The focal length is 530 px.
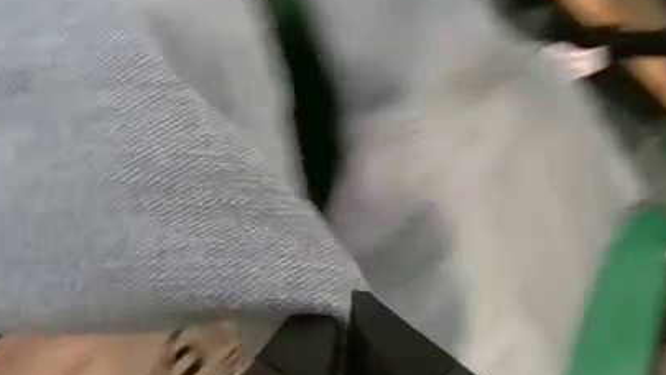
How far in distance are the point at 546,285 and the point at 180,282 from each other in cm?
40.3

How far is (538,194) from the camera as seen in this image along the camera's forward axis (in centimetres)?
45.8

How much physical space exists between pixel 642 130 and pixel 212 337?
504 millimetres

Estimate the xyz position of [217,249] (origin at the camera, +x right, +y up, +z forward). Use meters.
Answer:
(-0.021, -0.011, 0.096)

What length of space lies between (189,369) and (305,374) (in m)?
0.243

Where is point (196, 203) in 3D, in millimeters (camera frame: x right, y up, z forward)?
(-26, -3, 99)

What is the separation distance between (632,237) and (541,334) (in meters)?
0.226

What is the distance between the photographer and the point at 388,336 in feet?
0.269

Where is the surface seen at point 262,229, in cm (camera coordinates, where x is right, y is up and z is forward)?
(-1.4, -0.8, 10.0)

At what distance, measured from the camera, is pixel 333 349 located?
3.10 inches

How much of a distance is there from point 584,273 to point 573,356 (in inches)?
2.81

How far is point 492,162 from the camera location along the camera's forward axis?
1.346 ft

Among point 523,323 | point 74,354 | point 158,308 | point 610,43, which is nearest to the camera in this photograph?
point 158,308

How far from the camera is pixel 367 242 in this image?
10.84 inches

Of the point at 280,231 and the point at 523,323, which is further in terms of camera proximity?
the point at 523,323

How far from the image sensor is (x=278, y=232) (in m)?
0.101

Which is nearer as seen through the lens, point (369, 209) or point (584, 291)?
point (369, 209)

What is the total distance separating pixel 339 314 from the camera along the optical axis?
92mm

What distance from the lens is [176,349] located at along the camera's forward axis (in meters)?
0.285

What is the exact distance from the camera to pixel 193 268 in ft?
0.305

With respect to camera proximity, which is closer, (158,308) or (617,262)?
(158,308)

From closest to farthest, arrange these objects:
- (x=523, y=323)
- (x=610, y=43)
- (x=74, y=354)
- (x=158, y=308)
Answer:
(x=158, y=308) < (x=74, y=354) < (x=523, y=323) < (x=610, y=43)
